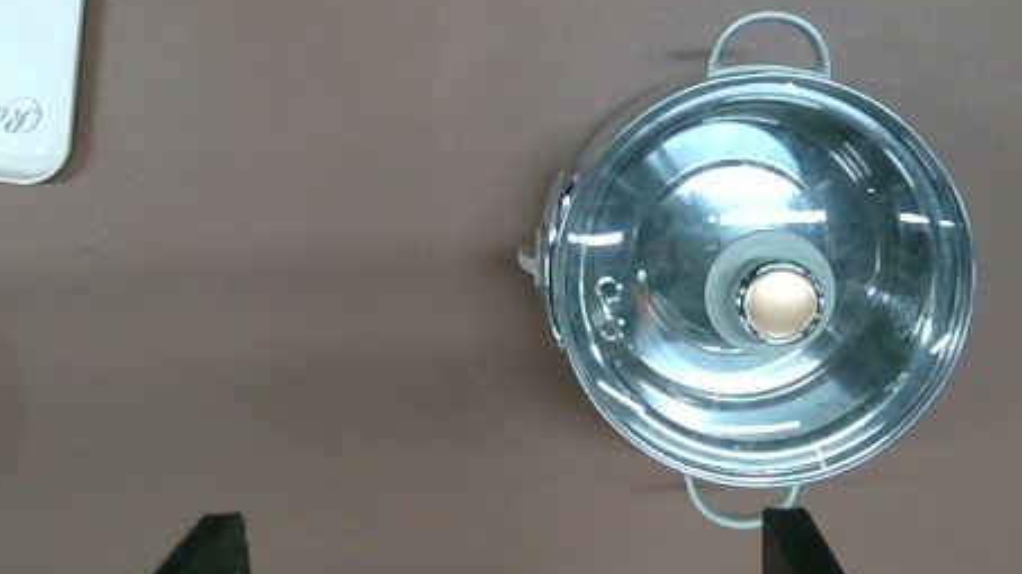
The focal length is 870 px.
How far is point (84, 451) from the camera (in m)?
0.66
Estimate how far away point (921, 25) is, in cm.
61.0
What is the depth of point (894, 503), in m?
0.64
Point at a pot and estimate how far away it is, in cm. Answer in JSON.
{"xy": [750, 259], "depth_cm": 46.9}
